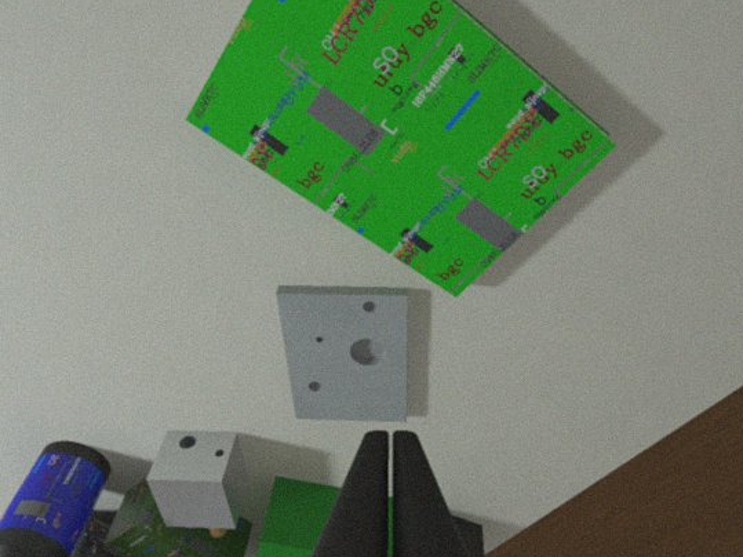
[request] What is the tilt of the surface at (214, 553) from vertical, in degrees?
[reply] 0
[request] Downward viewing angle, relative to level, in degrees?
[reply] 54
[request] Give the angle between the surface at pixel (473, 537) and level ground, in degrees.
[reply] 90
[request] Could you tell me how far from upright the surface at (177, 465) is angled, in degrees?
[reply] 0
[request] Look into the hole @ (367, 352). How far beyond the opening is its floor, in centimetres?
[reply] 1
